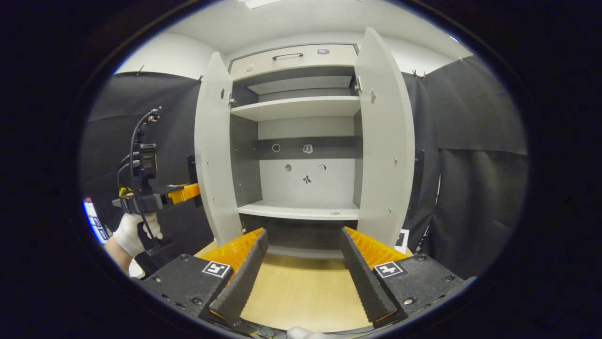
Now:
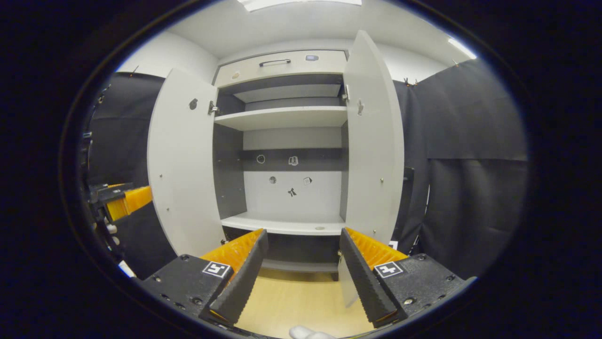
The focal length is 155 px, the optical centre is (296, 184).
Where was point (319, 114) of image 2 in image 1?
[333, 104]
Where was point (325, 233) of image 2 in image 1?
[341, 218]
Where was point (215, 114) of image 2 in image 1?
[231, 105]
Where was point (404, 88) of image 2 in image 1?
[413, 79]
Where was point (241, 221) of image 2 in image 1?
[257, 208]
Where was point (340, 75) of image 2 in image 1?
[351, 67]
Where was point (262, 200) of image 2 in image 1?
[277, 188]
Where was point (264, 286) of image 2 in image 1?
[277, 275]
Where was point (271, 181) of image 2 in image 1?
[287, 169]
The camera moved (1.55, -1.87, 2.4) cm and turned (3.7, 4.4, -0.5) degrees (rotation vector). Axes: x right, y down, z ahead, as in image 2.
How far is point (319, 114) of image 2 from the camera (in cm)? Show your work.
Same point in image 1: (333, 104)
Lens distortion: too large to triangulate
Estimated depth ≈ 44.5 cm
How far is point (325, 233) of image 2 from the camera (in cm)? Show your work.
Same point in image 1: (341, 218)
Lens distortion: too large to triangulate
Estimated depth ≈ 53.4 cm
